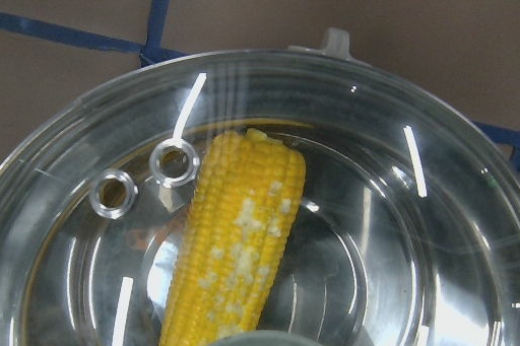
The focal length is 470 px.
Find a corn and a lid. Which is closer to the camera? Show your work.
Corn: pixel (231, 265), depth ~ 22.8 cm
Lid: pixel (389, 255), depth ~ 26.1 cm
Compare the depths: 22.8 < 26.1
Closer: corn
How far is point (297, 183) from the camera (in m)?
0.22
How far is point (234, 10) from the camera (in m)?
0.28
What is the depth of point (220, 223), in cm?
22.3
